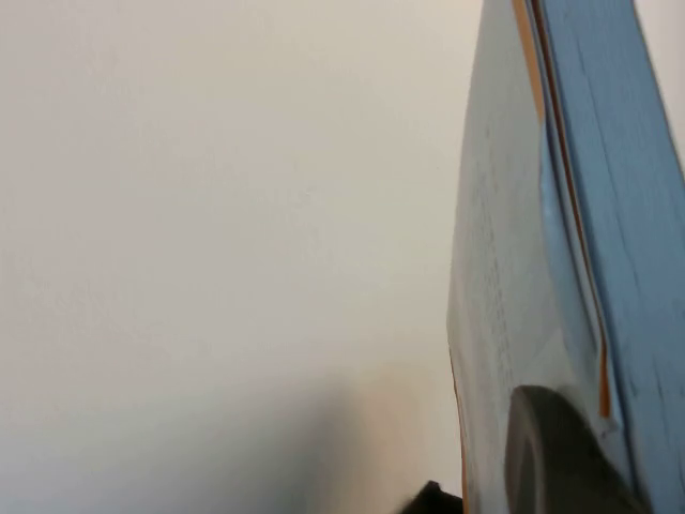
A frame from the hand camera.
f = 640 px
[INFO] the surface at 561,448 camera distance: 86 millimeters.
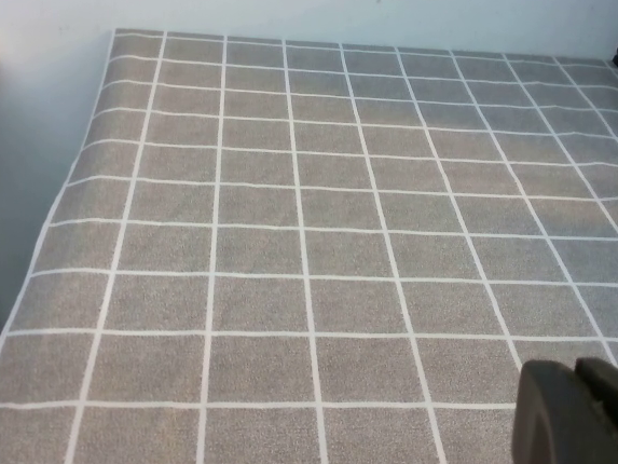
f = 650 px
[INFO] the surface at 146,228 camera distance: 369 millimeters.
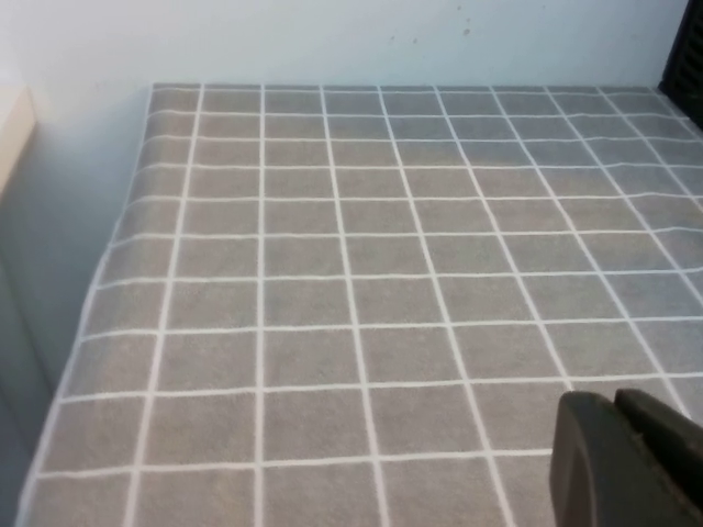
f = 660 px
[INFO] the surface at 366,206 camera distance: 446 millimeters.
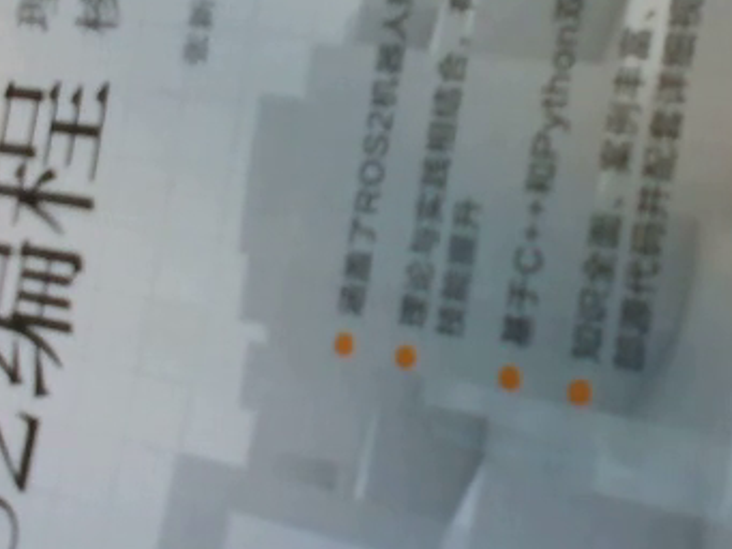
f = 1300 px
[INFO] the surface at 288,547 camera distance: 149 millimeters.
